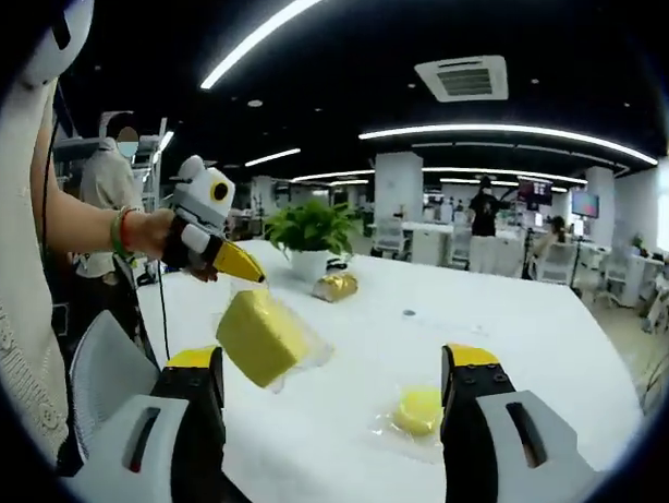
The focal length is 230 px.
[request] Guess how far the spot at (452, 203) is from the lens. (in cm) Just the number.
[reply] 511.6
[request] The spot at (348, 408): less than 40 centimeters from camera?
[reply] yes
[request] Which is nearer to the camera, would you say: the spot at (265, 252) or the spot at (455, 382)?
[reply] spot at (455, 382)
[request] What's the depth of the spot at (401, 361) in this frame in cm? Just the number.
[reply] 41.6
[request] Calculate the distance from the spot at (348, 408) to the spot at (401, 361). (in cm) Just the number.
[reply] 16.3
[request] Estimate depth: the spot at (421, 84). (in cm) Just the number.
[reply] 222.9
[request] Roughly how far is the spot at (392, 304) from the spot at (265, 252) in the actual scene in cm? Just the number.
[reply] 105.4
